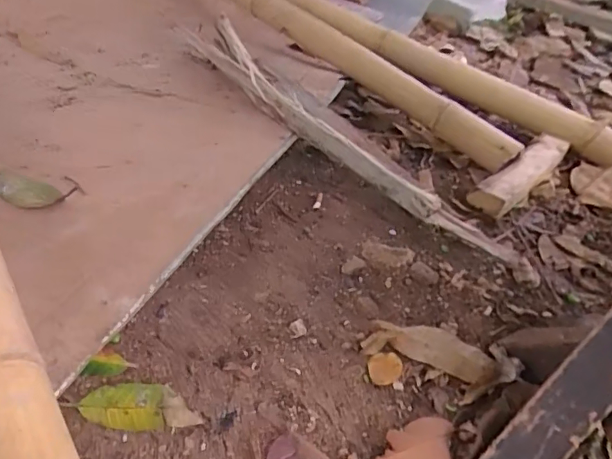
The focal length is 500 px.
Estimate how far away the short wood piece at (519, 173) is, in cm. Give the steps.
Edges: (479, 209), (565, 141)
Actual size ~ 18.9 cm
Size in pixels = sqrt((565 - 479)**2 + (209 - 141)**2) = 110 px
Depth = focal length * actual size / size in pixels = 500 * 18.9 / 110 = 85.9 cm
